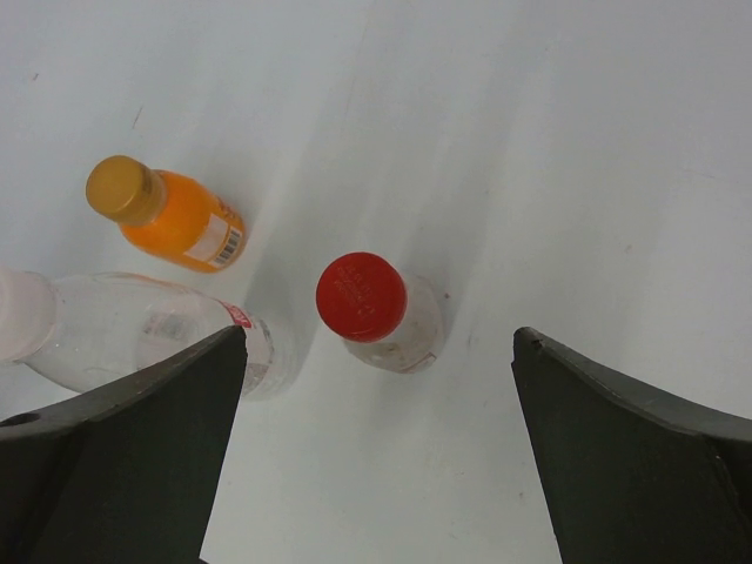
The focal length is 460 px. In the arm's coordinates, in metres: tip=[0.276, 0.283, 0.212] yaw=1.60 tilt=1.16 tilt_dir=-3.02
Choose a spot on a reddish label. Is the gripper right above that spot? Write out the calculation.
Reddish label: at (230, 308)
Where the gripper would land: (438, 375)
Offset right in the picture: about -0.109 m
Offset up in the picture: about 0.033 m
Picture right, in the arm's axes = (cos(yaw), sin(yaw)) = (cos(1.60), sin(1.60)) = (-0.029, 1.000)
Picture up, in the arm's axes = (-sin(yaw), cos(yaw)) = (-1.000, -0.029)
Move = offset right * picture right + offset up * picture up = -0.109 * (-0.029, 1.000) + 0.033 * (-1.000, -0.029) = (-0.030, -0.110) m
Target = tip + move = (0.276, 0.283) + (-0.030, -0.110) = (0.246, 0.173) m
Distance to move = sqrt((-0.030)^2 + (-0.110)^2) = 0.114 m
Lined up (within 0.02 m)? 0.114 >= 0.02, so no
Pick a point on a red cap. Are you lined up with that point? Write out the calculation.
Red cap: at (361, 294)
Where the gripper would land: (438, 375)
Offset right in the picture: about -0.018 m
Offset up in the picture: about 0.027 m
Picture right, in the arm's axes = (cos(yaw), sin(yaw)) = (cos(1.60), sin(1.60)) = (-0.029, 1.000)
Picture up, in the arm's axes = (-sin(yaw), cos(yaw)) = (-1.000, -0.029)
Move = offset right * picture right + offset up * picture up = -0.018 * (-0.029, 1.000) + 0.027 * (-1.000, -0.029) = (-0.026, -0.019) m
Target = tip + move = (0.276, 0.283) + (-0.026, -0.019) = (0.250, 0.264) m
Distance to move = sqrt((-0.026)^2 + (-0.019)^2) = 0.032 m
Lined up (within 0.02 m)? 0.032 >= 0.02, so no
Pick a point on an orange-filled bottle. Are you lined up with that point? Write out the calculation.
Orange-filled bottle: at (162, 210)
Where the gripper would land: (438, 375)
Offset right in the picture: about -0.163 m
Offset up in the picture: about 0.100 m
Picture right, in the arm's axes = (cos(yaw), sin(yaw)) = (cos(1.60), sin(1.60)) = (-0.029, 1.000)
Picture up, in the arm's axes = (-sin(yaw), cos(yaw)) = (-1.000, -0.029)
Move = offset right * picture right + offset up * picture up = -0.163 * (-0.029, 1.000) + 0.100 * (-1.000, -0.029) = (-0.095, -0.166) m
Target = tip + move = (0.276, 0.283) + (-0.095, -0.166) = (0.181, 0.117) m
Distance to move = sqrt((-0.095)^2 + (-0.166)^2) = 0.191 m
Lined up (within 0.02 m)? 0.191 >= 0.02, so no
